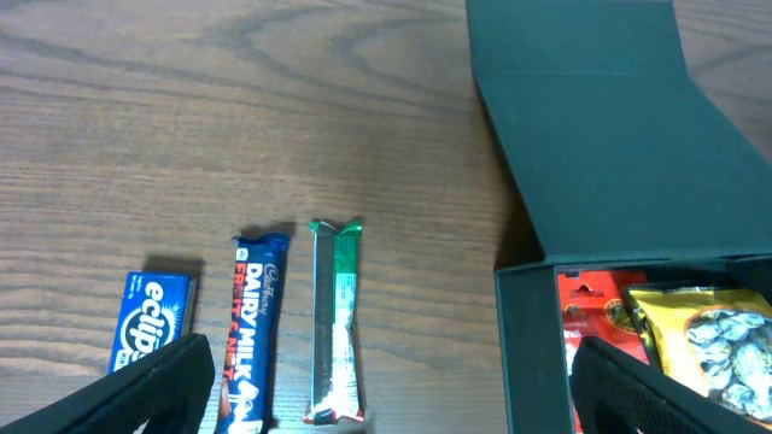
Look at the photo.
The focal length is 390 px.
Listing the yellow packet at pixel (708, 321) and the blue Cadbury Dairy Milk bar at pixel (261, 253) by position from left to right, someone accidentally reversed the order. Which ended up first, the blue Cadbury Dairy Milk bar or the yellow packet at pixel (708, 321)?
the yellow packet
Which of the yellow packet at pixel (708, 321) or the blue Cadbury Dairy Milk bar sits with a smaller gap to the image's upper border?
the blue Cadbury Dairy Milk bar
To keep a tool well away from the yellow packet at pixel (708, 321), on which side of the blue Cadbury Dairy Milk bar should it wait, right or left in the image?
left
